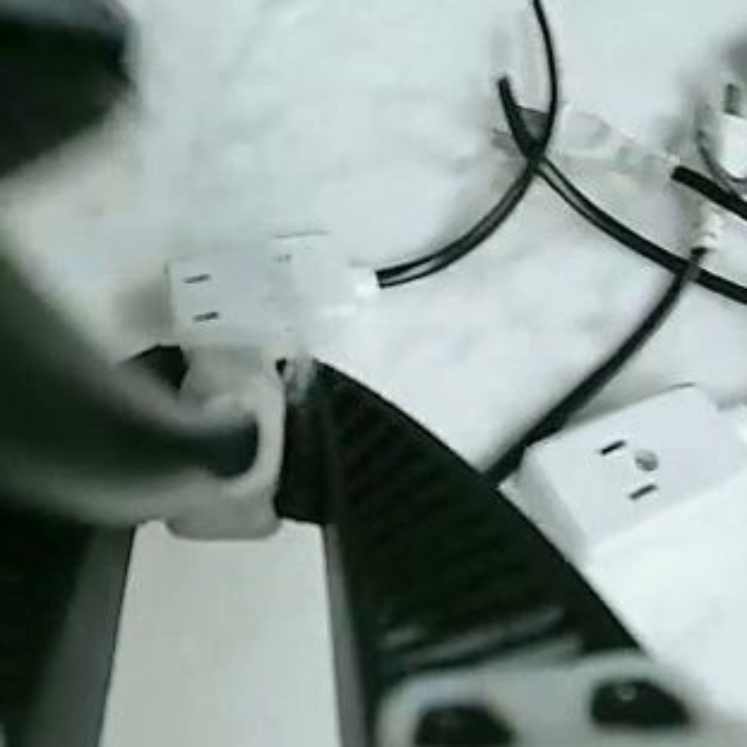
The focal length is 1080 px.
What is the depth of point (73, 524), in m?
0.102
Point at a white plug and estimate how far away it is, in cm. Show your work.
Pixel: (606, 479)
Edges: (614, 414), (664, 515)
Size in pixels = √((664 − 614)² + (515 − 414)²) = 113 px
Actual size ≈ 2.5 cm
Depth = focal length × actual size / size in pixels = 1080 × 2.5 / 113 = 23.9 cm
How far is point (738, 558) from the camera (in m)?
0.258
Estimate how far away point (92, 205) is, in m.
0.319
